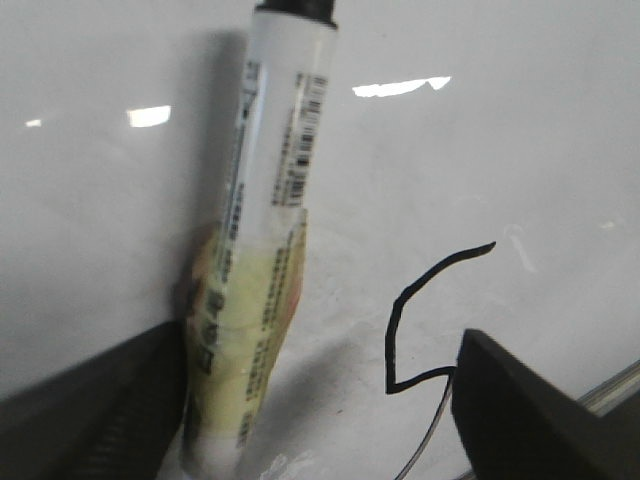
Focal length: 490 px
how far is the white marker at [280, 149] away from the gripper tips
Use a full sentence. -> Measured at the fingertips, my distance to the white marker at [280, 149] is 57 mm.
